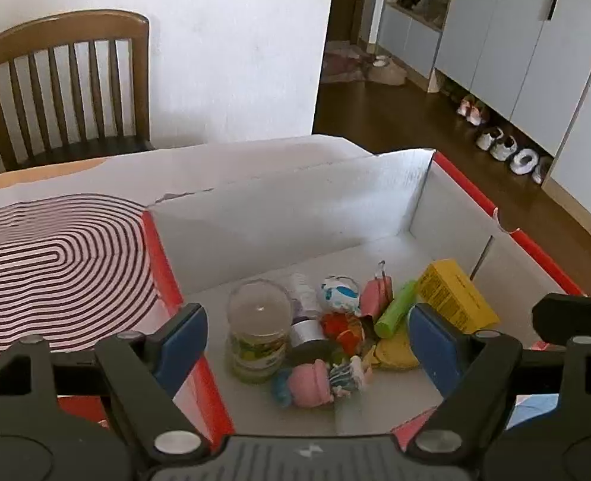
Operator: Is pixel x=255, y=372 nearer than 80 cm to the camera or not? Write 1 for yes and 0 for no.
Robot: 1
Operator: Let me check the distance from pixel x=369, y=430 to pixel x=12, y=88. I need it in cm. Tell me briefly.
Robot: approx 109.3 cm
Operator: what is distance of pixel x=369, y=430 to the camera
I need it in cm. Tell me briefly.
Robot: Estimated at 31.8 cm.
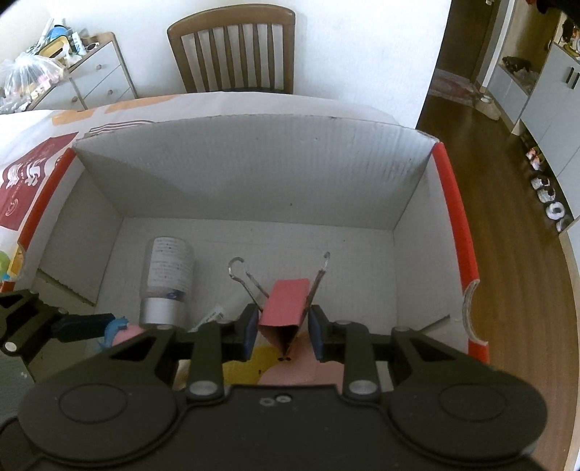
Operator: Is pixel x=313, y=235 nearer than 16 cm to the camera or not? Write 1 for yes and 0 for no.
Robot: 0
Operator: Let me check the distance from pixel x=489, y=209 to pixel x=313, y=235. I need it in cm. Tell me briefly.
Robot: approx 144.4 cm
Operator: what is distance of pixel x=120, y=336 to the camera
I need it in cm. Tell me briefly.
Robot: Estimated at 14.9 cm.
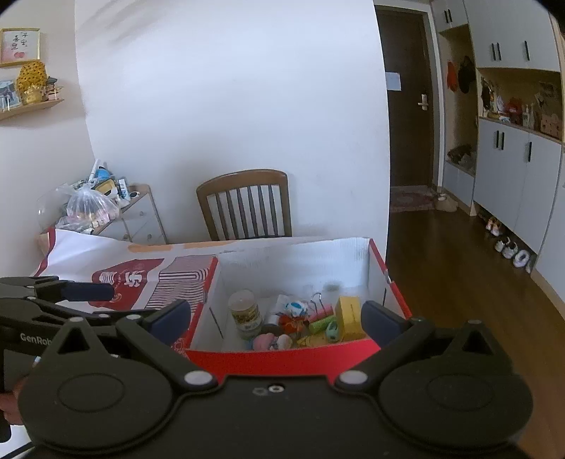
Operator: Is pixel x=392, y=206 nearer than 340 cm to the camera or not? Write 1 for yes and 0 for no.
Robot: 1
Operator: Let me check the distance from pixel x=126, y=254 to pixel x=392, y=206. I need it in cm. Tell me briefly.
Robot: approx 235.5 cm
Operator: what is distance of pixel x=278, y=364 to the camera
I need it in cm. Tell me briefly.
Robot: Estimated at 26.8 cm.
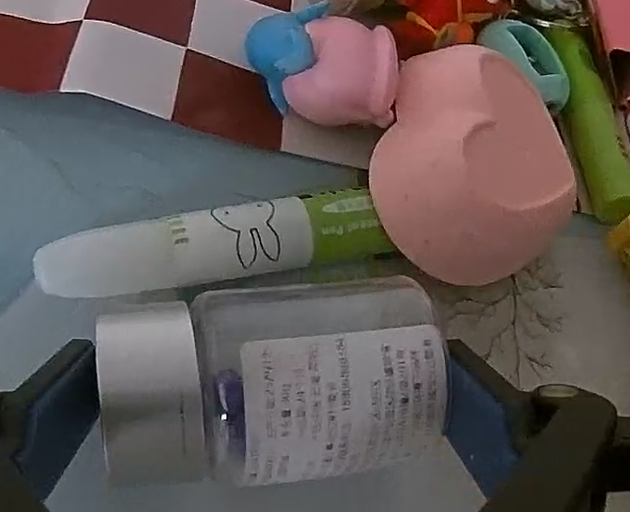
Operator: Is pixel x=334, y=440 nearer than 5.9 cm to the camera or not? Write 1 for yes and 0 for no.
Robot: 0
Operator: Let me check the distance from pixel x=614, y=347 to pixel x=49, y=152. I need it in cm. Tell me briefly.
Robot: approx 17.6 cm
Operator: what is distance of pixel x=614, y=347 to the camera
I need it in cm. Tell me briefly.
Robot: Estimated at 21.3 cm.
